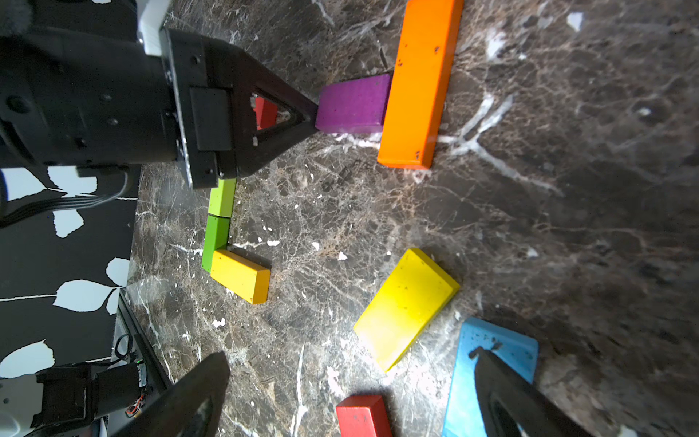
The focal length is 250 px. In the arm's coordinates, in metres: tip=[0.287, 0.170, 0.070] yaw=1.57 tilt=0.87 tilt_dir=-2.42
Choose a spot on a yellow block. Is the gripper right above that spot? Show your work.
Yellow block: pixel (418, 288)
Going straight down, the gripper lands at: (401, 336)
Error right in the image: about 0.011 m
Error up in the image: about 0.025 m
Image right, in the arm's axes = (cos(yaw), sin(yaw)) = (cos(1.57), sin(1.57)) = (0.001, 1.000)
Image up, in the arm's axes = (-sin(yaw), cos(yaw)) = (-1.000, 0.001)
Move = error right * image right + error up * image up = 0.011 * (0.001, 1.000) + 0.025 * (-1.000, 0.001) = (-0.025, 0.011) m
New position = tip + move = (0.287, 0.170) + (-0.025, 0.011) = (0.262, 0.181) m
Length of the move = sqrt((-0.025)^2 + 0.011^2) = 0.027 m
Lined up (within 0.02 m)? 0.027 >= 0.02, so no
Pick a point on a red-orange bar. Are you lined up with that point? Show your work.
Red-orange bar: pixel (433, 17)
Going straight down, the gripper lands at: (401, 336)
Error right in the image: about 0.027 m
Error up in the image: about 0.160 m
Image right, in the arm's axes = (cos(yaw), sin(yaw)) = (cos(1.57), sin(1.57)) = (0.001, 1.000)
Image up, in the arm's axes = (-sin(yaw), cos(yaw)) = (-1.000, 0.001)
Move = error right * image right + error up * image up = 0.027 * (0.001, 1.000) + 0.160 * (-1.000, 0.001) = (-0.160, 0.027) m
New position = tip + move = (0.287, 0.170) + (-0.160, 0.027) = (0.127, 0.197) m
Length of the move = sqrt((-0.160)^2 + 0.027^2) = 0.162 m
Lined up (within 0.02 m)? 0.162 >= 0.02, so no
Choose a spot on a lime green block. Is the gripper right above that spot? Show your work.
Lime green block: pixel (217, 223)
Going straight down, the gripper lands at: (401, 336)
Error right in the image: about -0.224 m
Error up in the image: about 0.077 m
Image right, in the arm's axes = (cos(yaw), sin(yaw)) = (cos(1.57), sin(1.57)) = (0.001, 1.000)
Image up, in the arm's axes = (-sin(yaw), cos(yaw)) = (-1.000, 0.001)
Move = error right * image right + error up * image up = -0.224 * (0.001, 1.000) + 0.077 * (-1.000, 0.001) = (-0.077, -0.224) m
New position = tip + move = (0.287, 0.170) + (-0.077, -0.224) = (0.210, -0.054) m
Length of the move = sqrt((-0.077)^2 + (-0.224)^2) = 0.237 m
Lined up (within 0.02 m)? 0.237 >= 0.02, so no
